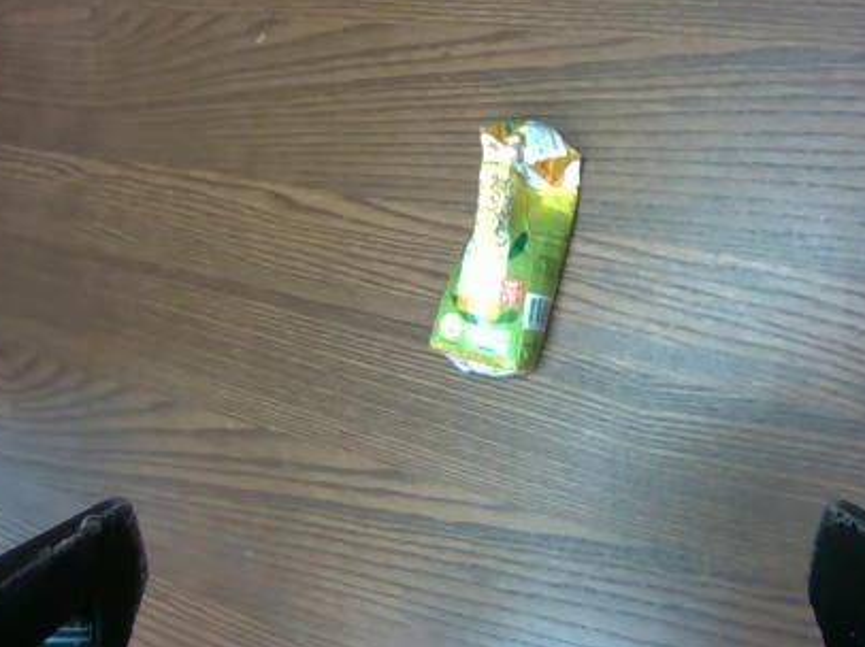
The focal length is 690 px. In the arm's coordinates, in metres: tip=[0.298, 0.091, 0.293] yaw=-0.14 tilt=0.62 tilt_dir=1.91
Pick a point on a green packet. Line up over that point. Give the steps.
Green packet: at (491, 322)
Spot straight below the gripper: (645, 409)
Error right in the picture ≈ -0.076 m
Error up in the picture ≈ 0.046 m
Picture right, in the arm's axes = (cos(yaw), sin(yaw)) = (cos(-0.14), sin(-0.14)) = (0.990, -0.140)
Picture up, in the arm's axes = (-sin(yaw), cos(yaw)) = (0.140, 0.990)
Move = error right × picture right + error up × picture up = -0.076 × (0.990, -0.140) + 0.046 × (0.140, 0.990) = (-0.069, 0.056) m
Target = tip + move = (0.298, 0.091) + (-0.069, 0.056) = (0.229, 0.147) m
Distance to move = √((-0.069)² + 0.056²) = 0.089 m
Lined up already (within 0.02 m)? 0.089 ≥ 0.02, so no
